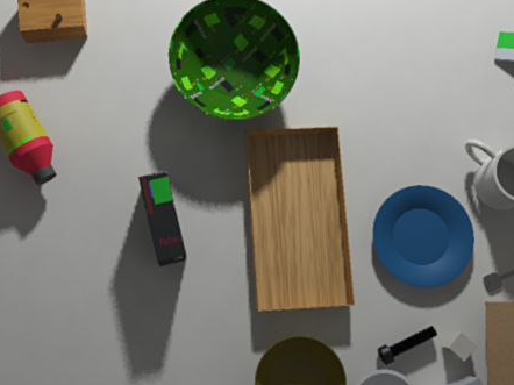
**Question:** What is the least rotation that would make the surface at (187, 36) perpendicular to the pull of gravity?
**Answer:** Approx. 53 deg.

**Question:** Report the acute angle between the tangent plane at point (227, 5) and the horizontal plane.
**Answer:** Approx. 60 deg.

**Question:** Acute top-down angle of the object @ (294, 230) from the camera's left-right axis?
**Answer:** Approx. 86 deg.

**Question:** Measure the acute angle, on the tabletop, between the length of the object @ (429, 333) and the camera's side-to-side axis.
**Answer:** Approx. 26 deg.

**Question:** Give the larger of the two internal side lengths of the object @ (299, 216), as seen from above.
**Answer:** Approx. 24 cm.

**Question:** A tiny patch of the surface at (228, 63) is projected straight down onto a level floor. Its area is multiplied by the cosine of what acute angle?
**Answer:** Approx. 0 deg.

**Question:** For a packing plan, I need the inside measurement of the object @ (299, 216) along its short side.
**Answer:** Approx. 13 cm.

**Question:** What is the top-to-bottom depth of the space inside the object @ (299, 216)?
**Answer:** Approx. 3 cm.

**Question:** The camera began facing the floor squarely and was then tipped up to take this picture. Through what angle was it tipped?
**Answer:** Approx. 11 deg.

